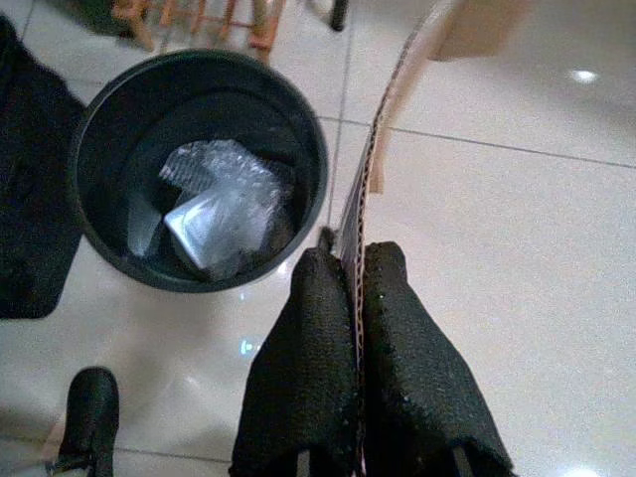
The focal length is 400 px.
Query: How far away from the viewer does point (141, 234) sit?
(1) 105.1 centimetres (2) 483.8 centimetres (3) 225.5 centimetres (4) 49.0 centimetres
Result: (4)
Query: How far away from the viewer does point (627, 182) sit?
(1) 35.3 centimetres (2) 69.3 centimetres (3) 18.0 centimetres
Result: (2)
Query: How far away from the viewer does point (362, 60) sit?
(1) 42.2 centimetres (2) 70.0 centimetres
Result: (2)
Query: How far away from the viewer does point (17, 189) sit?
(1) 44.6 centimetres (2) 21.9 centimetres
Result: (1)
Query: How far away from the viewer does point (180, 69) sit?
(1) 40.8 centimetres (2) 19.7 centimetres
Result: (1)
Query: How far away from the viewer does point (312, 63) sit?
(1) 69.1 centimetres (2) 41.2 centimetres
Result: (1)
